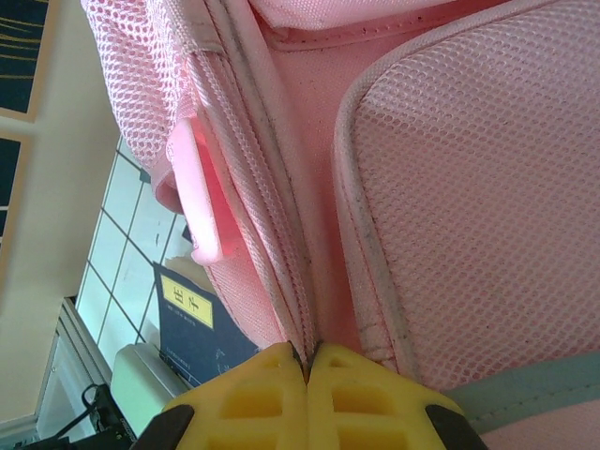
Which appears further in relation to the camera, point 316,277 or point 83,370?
point 83,370

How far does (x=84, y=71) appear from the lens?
21.32 inches

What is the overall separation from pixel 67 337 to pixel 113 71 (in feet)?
2.31

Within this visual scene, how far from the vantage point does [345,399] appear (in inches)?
2.71

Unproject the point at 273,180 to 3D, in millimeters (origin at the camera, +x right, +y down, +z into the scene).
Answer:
(-6, -11, 87)

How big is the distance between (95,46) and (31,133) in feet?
0.52

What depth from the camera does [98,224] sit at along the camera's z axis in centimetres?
61.3

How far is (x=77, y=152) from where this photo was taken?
57.9 cm

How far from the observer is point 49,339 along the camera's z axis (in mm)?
695

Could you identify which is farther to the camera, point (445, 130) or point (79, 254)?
point (79, 254)

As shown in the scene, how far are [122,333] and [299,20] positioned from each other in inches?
21.75

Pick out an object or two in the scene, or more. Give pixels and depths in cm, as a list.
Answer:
- student bag [470, 187]: 9.6 cm

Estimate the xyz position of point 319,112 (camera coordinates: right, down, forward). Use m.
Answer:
(0.006, -0.034, 0.109)

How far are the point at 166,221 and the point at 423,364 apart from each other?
446 mm

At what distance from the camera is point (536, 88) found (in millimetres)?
97

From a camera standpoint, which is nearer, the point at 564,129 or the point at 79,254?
the point at 564,129

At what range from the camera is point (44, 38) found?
0.50 meters

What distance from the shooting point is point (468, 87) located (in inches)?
3.88
